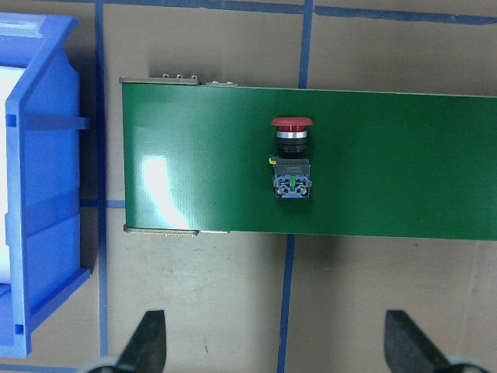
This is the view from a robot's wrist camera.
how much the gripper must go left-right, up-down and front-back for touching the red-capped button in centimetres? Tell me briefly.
2.2 cm right, 9.8 cm up and 20.5 cm forward.
